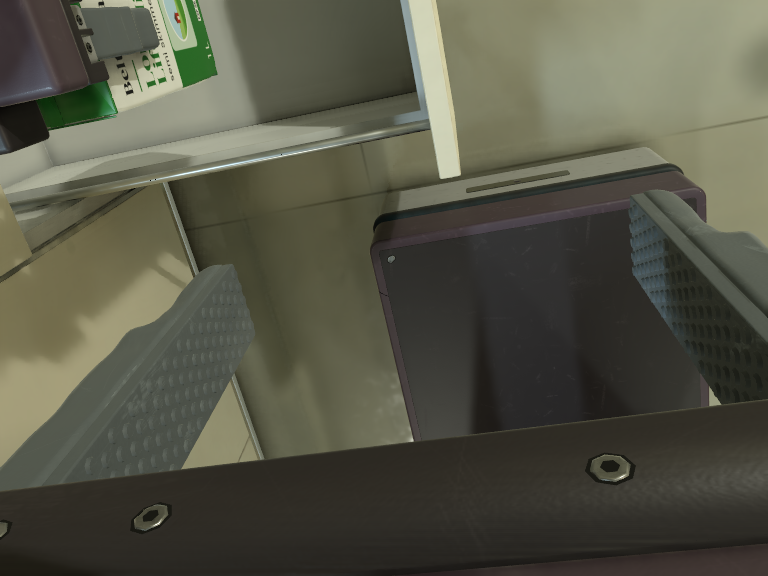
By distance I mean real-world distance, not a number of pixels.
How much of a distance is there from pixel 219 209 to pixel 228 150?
1.293 feet

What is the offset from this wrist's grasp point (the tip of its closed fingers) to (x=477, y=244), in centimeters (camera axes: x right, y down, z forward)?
(9.9, -4.7, 59.1)

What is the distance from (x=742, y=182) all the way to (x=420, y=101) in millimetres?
595

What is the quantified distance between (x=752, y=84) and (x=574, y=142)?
0.812 feet

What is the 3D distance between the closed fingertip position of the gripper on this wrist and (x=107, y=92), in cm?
28.0

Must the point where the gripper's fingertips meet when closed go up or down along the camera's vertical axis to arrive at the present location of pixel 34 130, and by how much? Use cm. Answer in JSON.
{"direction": "up", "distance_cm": 7.3}

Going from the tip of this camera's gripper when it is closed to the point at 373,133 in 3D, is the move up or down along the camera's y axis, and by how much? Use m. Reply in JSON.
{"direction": "up", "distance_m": 0.135}

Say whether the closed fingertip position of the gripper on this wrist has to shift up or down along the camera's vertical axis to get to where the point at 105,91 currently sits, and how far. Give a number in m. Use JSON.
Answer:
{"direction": "up", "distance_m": 0.109}

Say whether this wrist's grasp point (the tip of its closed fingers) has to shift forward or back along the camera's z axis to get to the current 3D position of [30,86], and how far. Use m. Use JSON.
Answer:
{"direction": "forward", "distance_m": 0.099}

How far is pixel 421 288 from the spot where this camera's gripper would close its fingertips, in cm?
62.1

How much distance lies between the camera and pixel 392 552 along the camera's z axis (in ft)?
0.20

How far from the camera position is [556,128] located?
948 mm

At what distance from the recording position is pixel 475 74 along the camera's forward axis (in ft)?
3.04

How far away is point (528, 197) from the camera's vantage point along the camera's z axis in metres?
0.82

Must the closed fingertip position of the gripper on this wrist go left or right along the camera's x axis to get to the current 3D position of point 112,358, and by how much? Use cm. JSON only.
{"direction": "left", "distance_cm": 7.3}

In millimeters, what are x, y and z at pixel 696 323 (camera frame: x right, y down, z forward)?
(63, 7, 131)

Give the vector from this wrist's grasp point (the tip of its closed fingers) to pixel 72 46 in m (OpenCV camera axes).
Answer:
(-0.156, -0.105, 0.113)

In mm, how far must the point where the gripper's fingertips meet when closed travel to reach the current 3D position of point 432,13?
370

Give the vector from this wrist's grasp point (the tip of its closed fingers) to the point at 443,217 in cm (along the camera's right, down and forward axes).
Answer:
(6.2, -8.3, 63.1)

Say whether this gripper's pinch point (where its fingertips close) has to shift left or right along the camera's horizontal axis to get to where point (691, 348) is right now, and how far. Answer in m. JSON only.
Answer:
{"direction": "right", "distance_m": 0.051}
